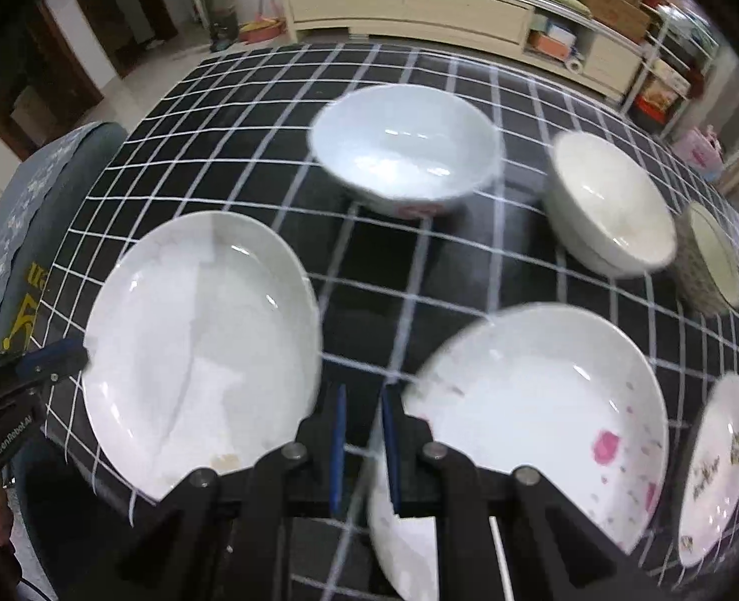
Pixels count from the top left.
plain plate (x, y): (197, 349)
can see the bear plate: no
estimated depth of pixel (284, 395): 15.8 cm
